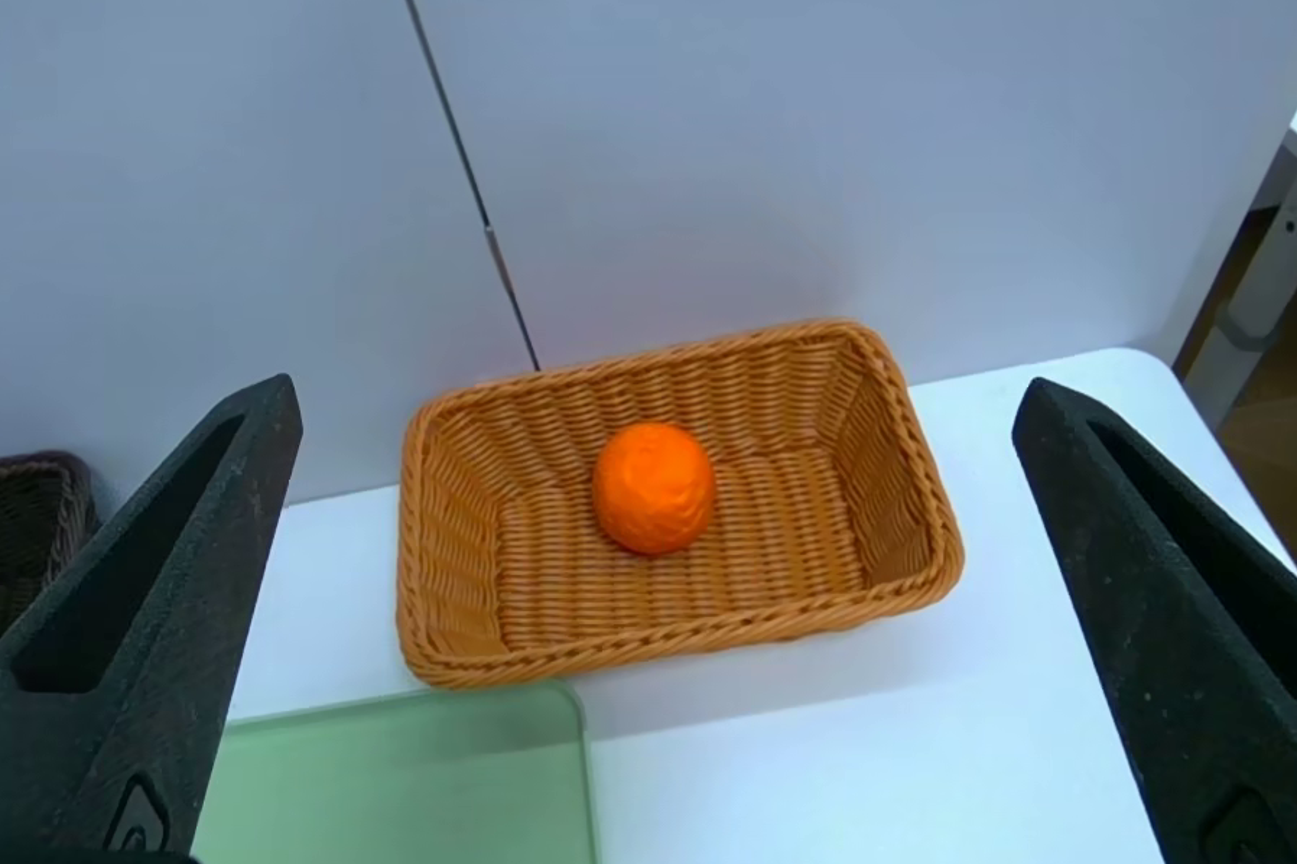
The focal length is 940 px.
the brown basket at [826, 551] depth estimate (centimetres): 56.7
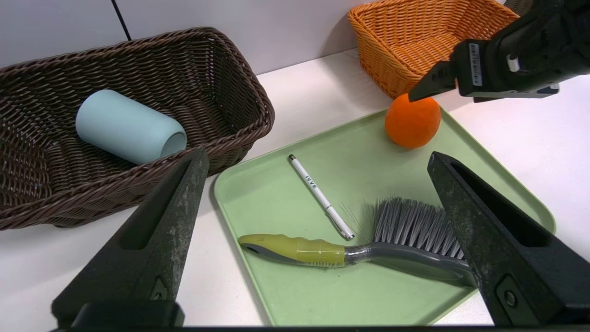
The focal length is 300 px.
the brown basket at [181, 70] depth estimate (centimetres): 41.4
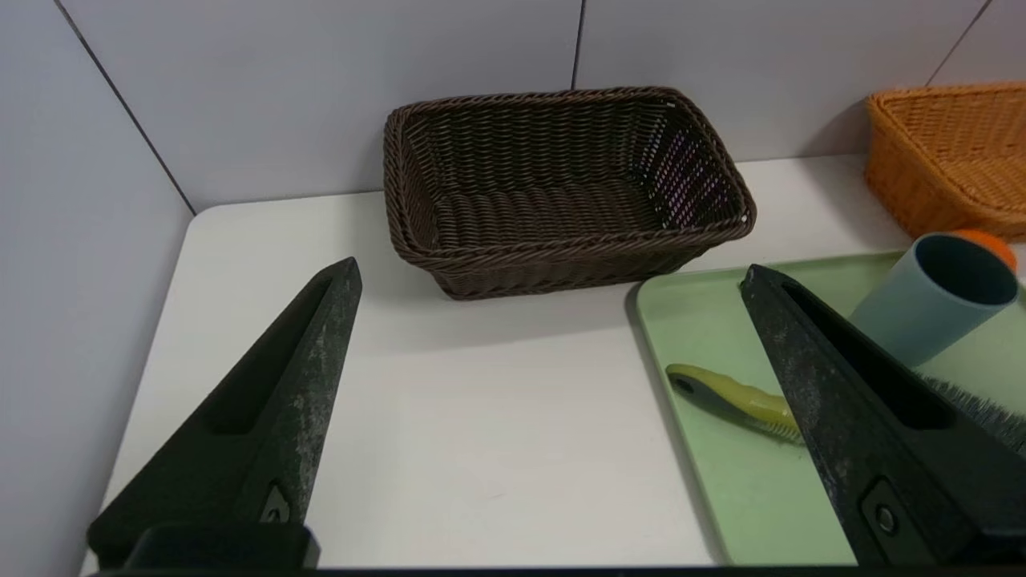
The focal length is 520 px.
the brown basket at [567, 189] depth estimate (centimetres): 55.8
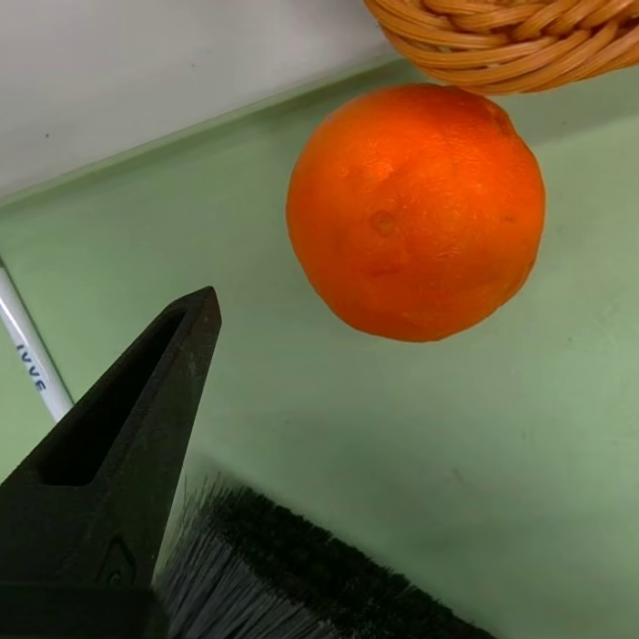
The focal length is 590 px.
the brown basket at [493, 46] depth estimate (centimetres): 12.2
